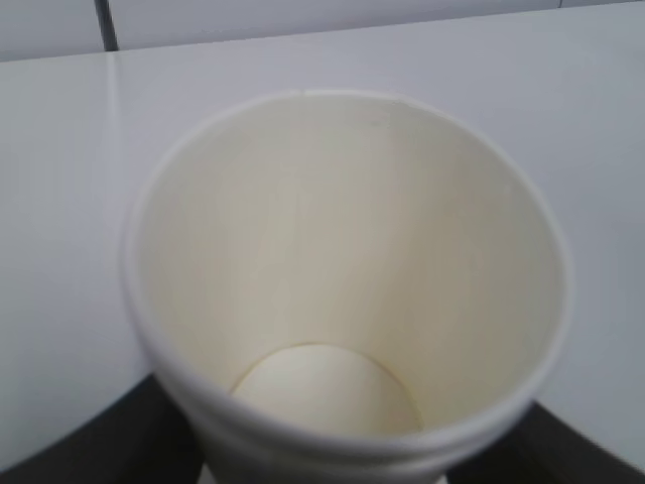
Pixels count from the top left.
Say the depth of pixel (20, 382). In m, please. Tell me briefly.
I'd say 0.137 m.
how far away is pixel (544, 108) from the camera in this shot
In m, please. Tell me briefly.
The camera is 0.285 m from pixel (544, 108).
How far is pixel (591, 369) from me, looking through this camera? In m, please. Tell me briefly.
It's 0.149 m away.
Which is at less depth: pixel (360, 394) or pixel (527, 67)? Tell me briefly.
Pixel (360, 394) sits closer.
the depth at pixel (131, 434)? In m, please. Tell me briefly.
0.076 m from the camera.
